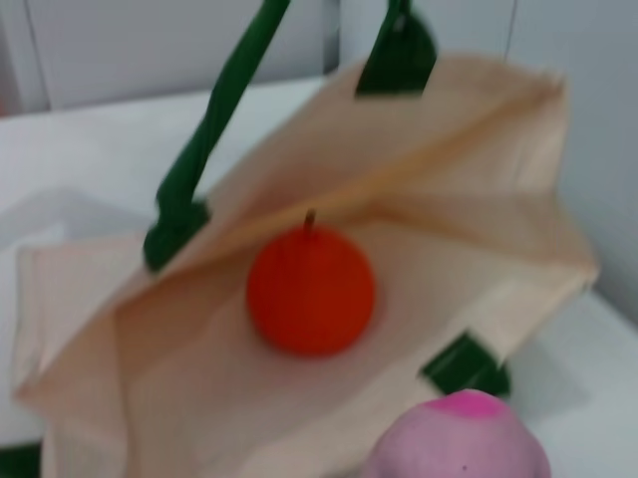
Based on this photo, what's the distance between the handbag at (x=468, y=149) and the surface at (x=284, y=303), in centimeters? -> about 15.5 cm
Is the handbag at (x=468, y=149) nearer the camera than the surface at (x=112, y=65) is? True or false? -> true
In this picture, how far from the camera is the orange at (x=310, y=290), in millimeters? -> about 379 mm
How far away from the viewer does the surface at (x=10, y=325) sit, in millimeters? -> about 427 mm
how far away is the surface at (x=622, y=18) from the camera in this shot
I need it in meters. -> about 0.424 m
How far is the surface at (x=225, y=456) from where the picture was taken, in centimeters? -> about 34.0 cm
